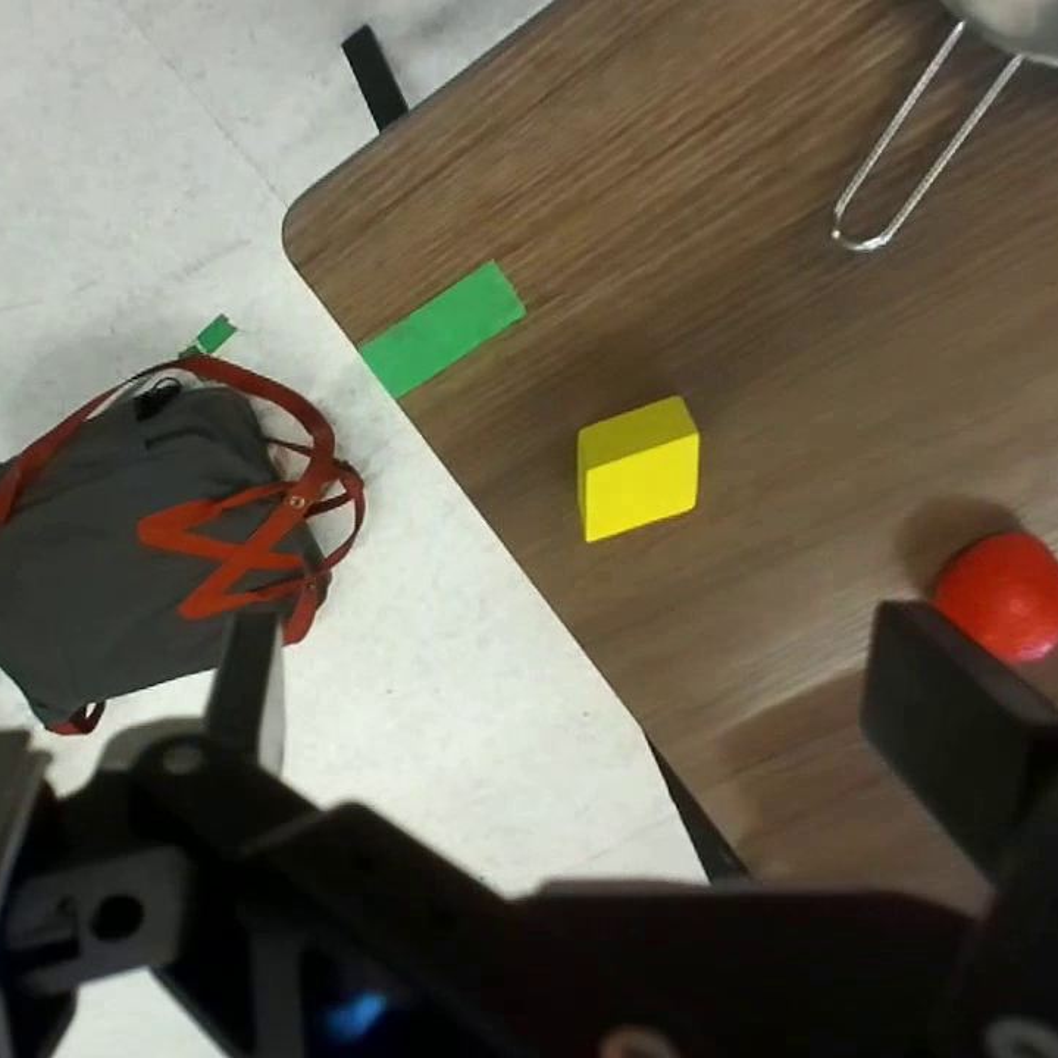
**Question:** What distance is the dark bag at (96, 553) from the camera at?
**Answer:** 41.1 in.

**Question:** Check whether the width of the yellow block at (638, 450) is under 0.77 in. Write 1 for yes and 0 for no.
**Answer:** 0

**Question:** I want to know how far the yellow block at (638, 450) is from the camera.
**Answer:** 14.6 in.

